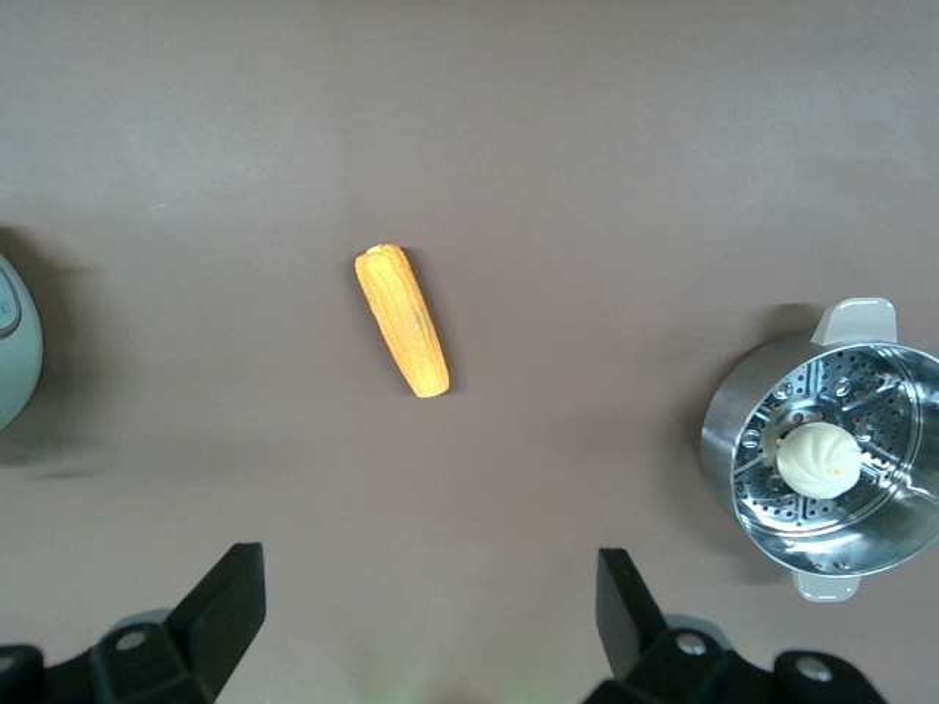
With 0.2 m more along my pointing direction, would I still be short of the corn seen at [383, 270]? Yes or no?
yes

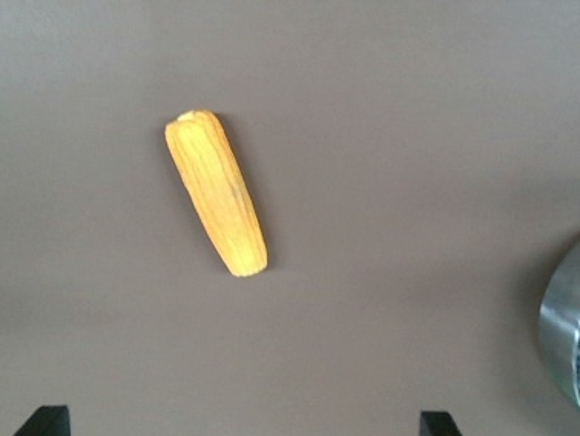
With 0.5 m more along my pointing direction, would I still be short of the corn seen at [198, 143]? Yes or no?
no

